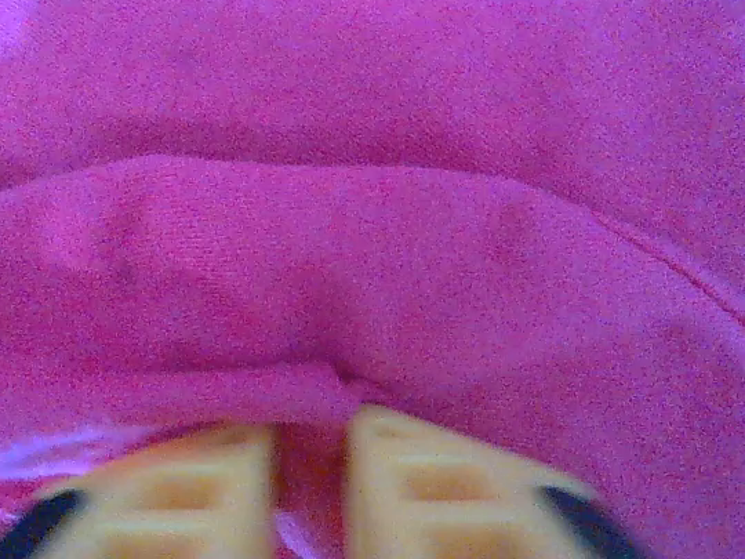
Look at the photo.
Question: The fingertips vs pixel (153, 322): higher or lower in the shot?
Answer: Lower

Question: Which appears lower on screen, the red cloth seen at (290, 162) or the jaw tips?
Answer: The jaw tips

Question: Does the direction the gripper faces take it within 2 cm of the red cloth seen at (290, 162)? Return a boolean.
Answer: False

